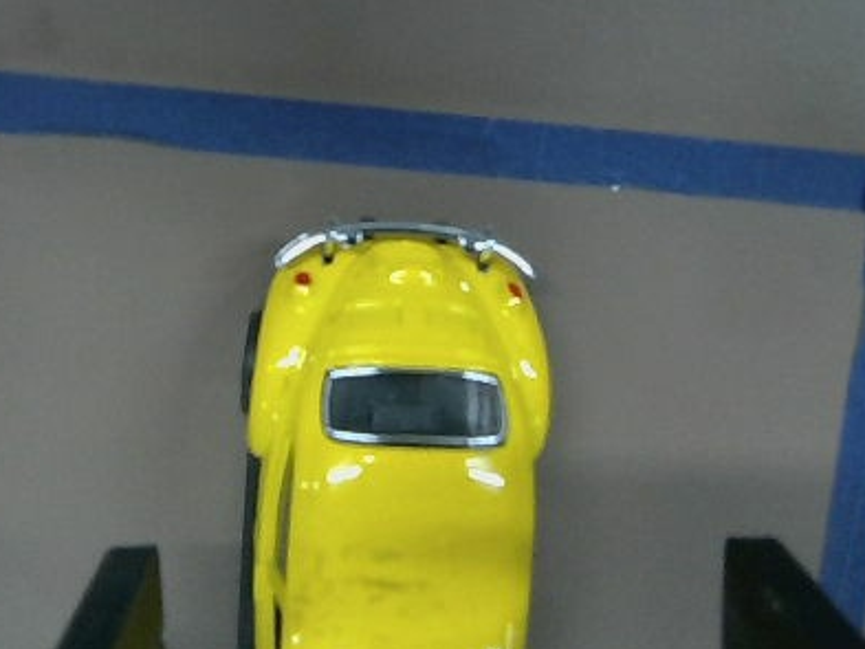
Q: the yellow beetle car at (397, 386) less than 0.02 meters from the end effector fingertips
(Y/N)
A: N
